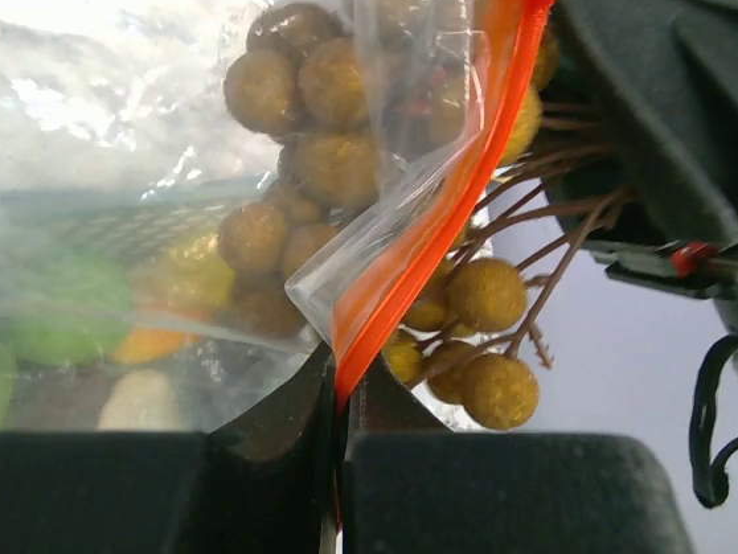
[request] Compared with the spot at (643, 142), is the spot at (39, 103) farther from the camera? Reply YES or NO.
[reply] YES
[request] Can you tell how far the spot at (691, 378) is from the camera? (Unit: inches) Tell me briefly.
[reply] The estimated depth of the spot at (691, 378) from the camera is 27.4 inches.
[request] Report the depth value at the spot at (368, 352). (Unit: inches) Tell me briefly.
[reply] From where the picture was taken, the spot at (368, 352) is about 4.6 inches away.
